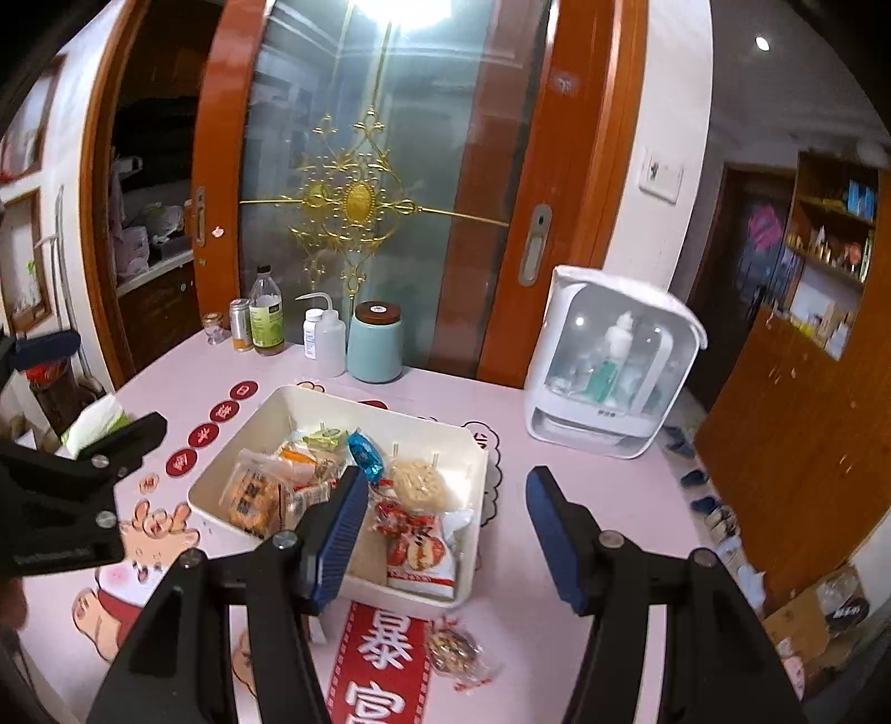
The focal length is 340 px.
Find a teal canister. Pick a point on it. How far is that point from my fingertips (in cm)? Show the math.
Where the fingertips would meet: at (449, 477), depth ≈ 12.9 cm
Teal canister: at (376, 328), depth ≈ 58.9 cm
Forward = object depth - fingertip depth = 58.9 - 12.9 = 46.0 cm
Right of the fingertips ≈ -12.6 cm
Down from the fingertips ≈ -13.5 cm
Total distance = √(forward² + right² + down²) = √(46.0² + (-12.6)² + (-13.5)²) = 49.6 cm
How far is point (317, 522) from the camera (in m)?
0.09
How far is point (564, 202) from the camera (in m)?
0.53
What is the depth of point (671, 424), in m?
2.02
